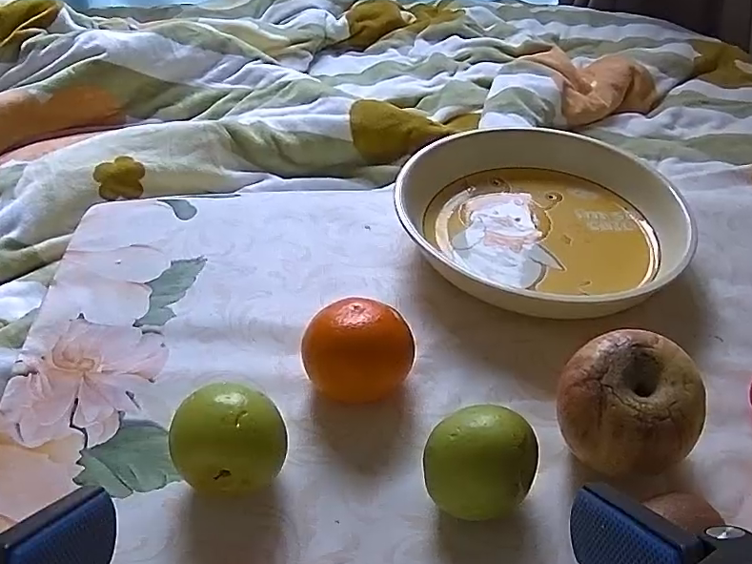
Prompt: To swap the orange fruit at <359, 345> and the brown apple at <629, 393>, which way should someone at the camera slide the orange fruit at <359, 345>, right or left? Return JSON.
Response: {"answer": "right"}

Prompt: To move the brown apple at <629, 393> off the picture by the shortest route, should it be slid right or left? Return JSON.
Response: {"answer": "right"}

